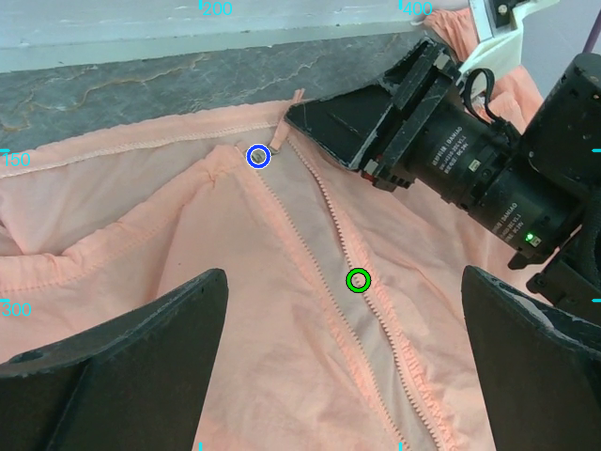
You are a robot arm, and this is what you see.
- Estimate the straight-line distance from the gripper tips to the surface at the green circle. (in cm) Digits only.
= 17.2
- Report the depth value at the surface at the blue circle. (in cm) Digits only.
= 31.6
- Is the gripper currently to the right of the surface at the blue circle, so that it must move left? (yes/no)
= yes
